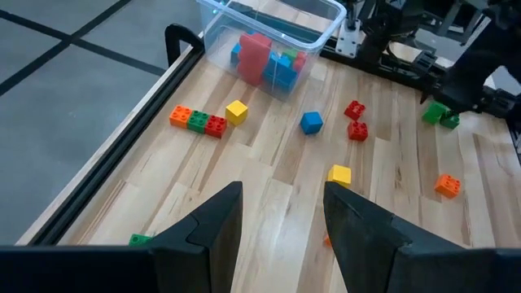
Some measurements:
if the hand moves 34 inches straight ahead, does it still fall short of the blue cube near (312,122)
Yes or no? No
What lateral offset separates the blue cube near (312,122) from the gripper's fingertips in inches? Roughly is fine. Say it as you would aloud. Right by three inches
From fingertips to the yellow cube near (236,109), what's the distance in inches? Roughly is fine. Say it as you would aloud. Fifteen inches
